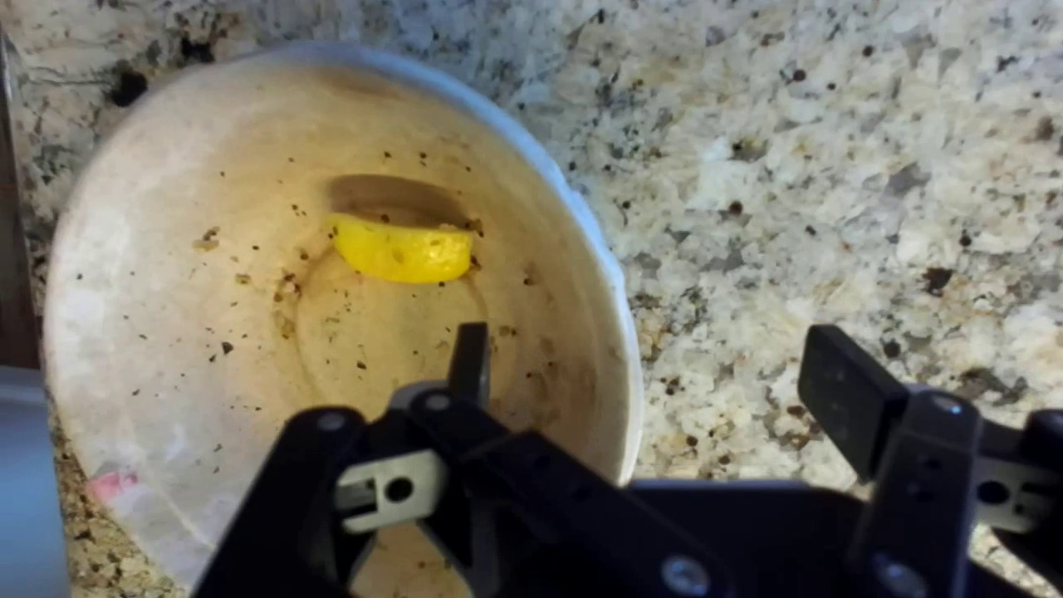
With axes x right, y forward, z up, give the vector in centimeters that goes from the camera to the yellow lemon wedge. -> (-4.7, 21.9, 1.6)
